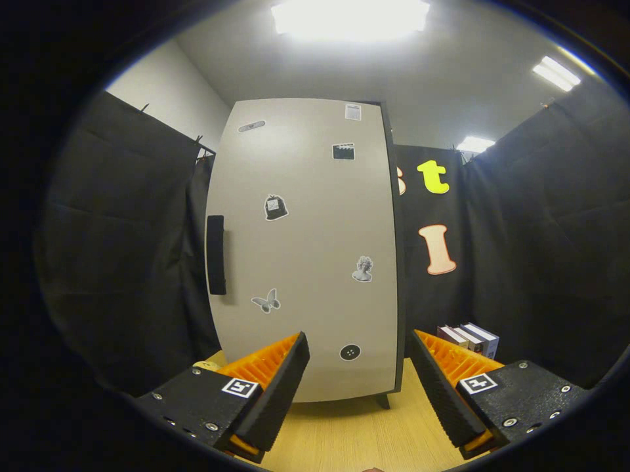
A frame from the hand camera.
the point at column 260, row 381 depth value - 8 centimetres
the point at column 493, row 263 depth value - 83 centimetres
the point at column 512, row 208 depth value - 71 centimetres
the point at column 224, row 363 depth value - 68 centimetres
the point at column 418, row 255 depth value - 104 centimetres
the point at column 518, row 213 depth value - 67 centimetres
